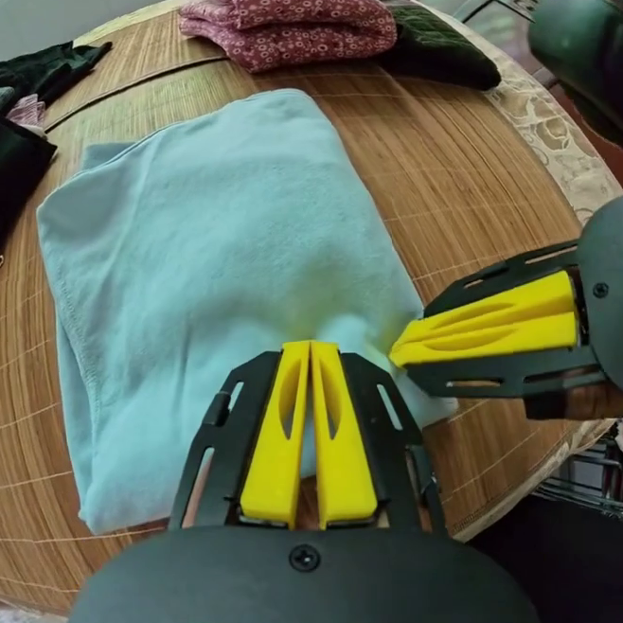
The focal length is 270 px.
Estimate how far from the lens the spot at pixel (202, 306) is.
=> Around 171 millimetres
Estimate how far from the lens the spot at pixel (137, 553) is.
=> Around 34 millimetres
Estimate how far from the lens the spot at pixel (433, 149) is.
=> Around 318 millimetres
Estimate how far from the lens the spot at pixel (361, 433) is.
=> Around 77 millimetres
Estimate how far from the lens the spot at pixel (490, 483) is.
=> Around 195 millimetres
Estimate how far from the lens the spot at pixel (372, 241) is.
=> Around 192 millimetres
